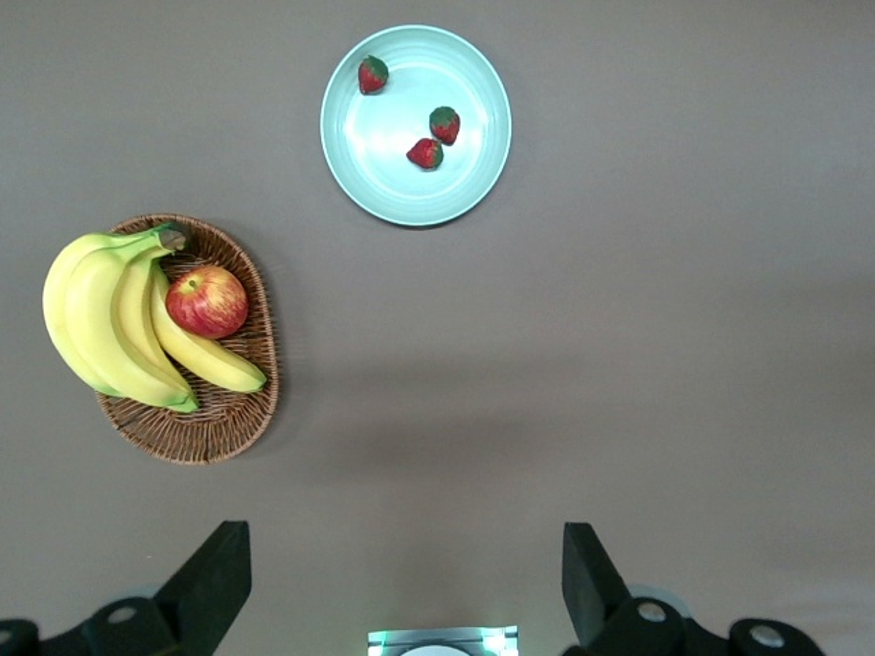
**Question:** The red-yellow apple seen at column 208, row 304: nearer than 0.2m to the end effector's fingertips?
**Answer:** Nope.

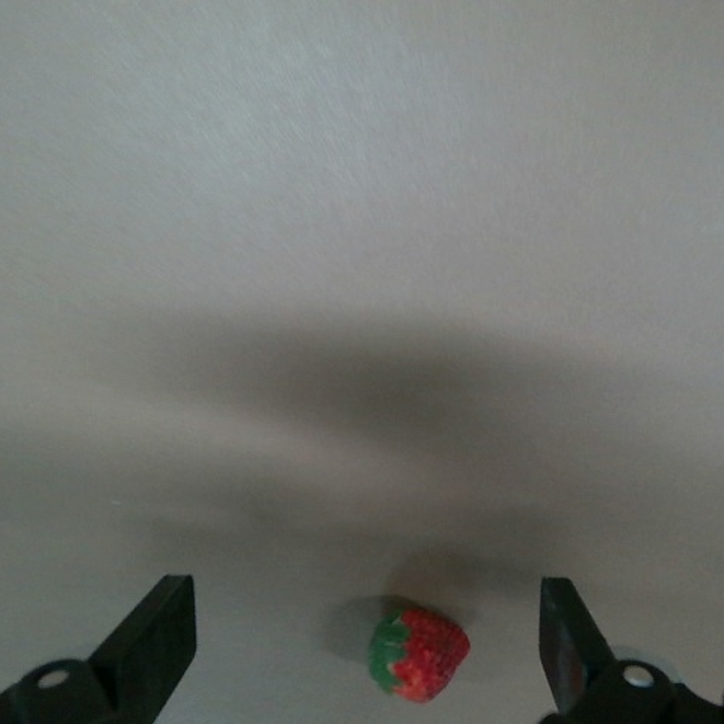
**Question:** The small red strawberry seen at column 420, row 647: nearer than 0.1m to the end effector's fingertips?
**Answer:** Yep.

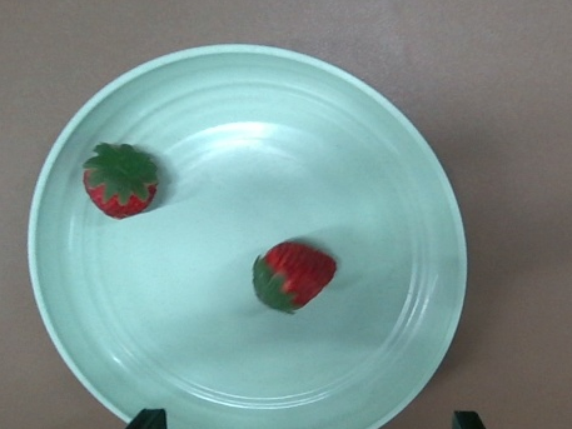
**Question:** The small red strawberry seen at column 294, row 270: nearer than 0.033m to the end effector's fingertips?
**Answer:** Nope.

